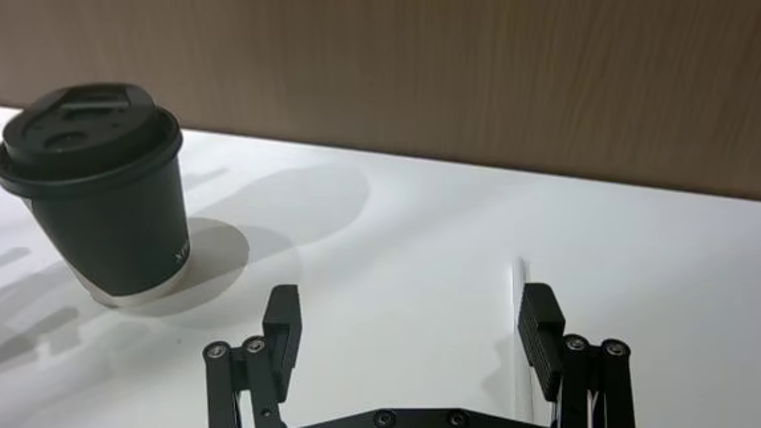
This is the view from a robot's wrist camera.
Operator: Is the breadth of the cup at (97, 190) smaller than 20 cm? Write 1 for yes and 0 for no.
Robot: 1
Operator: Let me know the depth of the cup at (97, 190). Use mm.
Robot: Roughly 242 mm.
